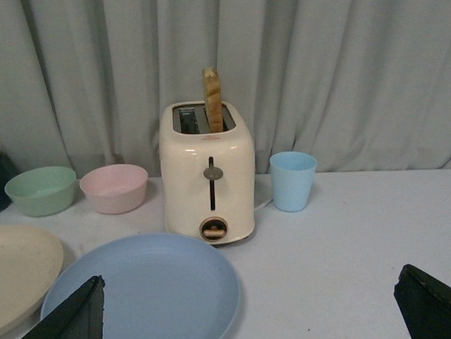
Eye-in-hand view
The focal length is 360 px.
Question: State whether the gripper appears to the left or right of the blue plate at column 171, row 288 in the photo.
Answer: right

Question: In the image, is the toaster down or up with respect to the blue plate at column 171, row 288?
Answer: up

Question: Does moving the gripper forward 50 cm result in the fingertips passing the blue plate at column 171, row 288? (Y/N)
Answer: Y

